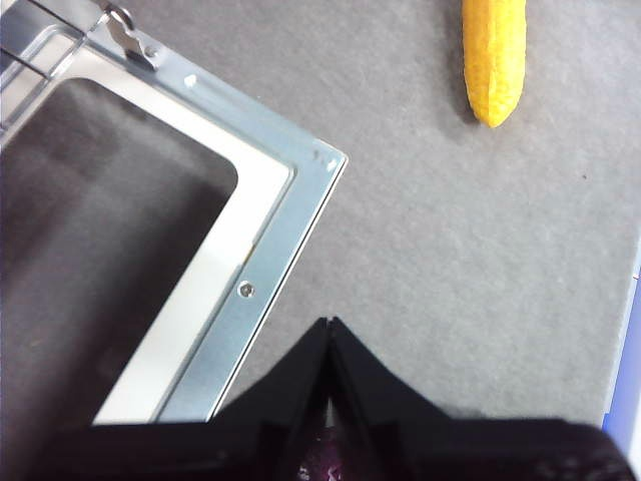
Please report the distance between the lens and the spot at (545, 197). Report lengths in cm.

35.2 centimeters

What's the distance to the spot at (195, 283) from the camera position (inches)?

8.2 inches

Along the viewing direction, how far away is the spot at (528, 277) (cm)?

32.9 centimeters

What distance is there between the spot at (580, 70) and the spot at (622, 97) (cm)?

5.1 centimeters

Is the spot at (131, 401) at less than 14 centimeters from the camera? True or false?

false

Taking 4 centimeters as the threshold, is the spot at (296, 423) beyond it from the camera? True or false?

true

